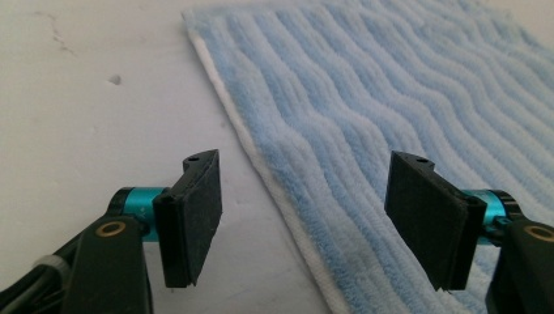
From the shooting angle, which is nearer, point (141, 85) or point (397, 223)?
point (397, 223)

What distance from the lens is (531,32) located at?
0.24 metres

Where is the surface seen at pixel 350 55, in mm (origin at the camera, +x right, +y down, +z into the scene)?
(48, -66, 183)

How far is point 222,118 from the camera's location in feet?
0.45

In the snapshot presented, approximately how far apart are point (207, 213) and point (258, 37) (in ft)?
0.44

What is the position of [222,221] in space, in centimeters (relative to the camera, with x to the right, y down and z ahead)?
(-2.1, 2.5, 11.1)

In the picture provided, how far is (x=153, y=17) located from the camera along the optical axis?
17.3 cm

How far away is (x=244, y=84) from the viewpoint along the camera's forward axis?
153mm

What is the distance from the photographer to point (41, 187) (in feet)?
0.35

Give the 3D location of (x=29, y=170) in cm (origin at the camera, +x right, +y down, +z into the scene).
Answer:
(-9.6, 0.5, 10.9)

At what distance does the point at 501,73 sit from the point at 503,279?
19.6cm

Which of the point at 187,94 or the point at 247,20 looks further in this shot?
the point at 247,20

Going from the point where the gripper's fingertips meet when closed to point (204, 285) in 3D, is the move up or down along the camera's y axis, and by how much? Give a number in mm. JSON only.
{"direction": "down", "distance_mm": 37}

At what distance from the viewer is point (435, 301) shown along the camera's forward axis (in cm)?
10.7

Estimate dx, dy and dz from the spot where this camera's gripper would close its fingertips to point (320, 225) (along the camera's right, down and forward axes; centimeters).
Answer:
(0.8, 2.1, 0.3)

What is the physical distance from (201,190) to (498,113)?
7.51 inches

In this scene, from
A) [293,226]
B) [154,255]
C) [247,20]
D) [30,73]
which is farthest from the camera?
[247,20]

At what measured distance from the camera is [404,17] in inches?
8.74

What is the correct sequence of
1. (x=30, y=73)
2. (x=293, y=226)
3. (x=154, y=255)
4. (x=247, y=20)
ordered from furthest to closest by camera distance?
1. (x=247, y=20)
2. (x=30, y=73)
3. (x=293, y=226)
4. (x=154, y=255)

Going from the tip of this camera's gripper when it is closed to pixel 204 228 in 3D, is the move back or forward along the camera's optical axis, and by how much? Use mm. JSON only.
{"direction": "back", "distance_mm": 34}

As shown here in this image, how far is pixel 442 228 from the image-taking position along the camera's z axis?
0.07 metres

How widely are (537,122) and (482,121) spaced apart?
0.136 ft

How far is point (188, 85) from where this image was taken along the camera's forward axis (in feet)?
0.48

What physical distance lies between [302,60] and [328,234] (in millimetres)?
107

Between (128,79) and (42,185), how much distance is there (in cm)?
6.3

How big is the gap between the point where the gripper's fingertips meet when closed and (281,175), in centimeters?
1.5

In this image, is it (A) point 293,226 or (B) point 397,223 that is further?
(A) point 293,226
